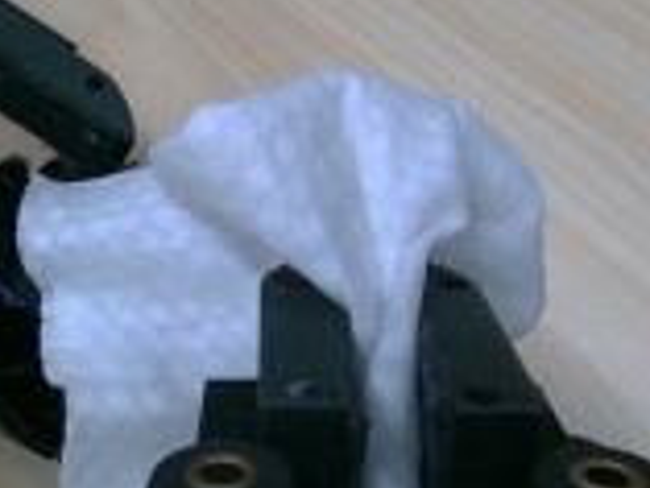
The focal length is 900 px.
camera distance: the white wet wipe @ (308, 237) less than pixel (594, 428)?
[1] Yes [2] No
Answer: 1
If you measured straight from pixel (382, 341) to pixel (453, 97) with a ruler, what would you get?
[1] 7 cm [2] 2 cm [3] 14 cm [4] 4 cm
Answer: 3
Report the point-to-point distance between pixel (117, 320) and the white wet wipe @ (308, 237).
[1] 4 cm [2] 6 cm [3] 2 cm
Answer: 3
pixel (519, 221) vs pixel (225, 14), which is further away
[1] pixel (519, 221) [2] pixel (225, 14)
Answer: 2
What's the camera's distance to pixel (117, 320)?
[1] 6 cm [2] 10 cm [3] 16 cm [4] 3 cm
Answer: 2
